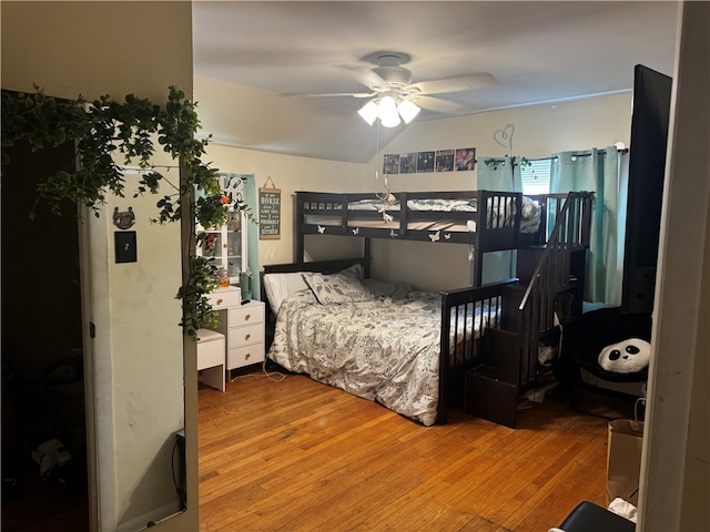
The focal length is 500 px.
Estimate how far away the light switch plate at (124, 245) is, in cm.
148.6
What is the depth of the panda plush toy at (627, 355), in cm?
344.6
